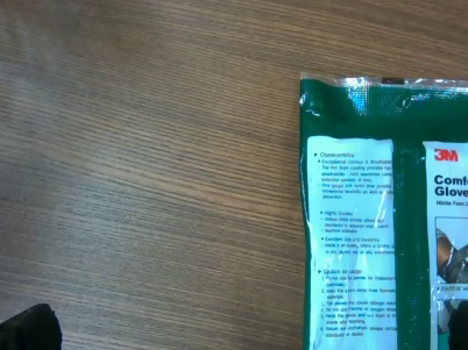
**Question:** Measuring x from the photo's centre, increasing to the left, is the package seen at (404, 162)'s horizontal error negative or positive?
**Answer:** negative

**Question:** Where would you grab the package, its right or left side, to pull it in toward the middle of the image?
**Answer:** left

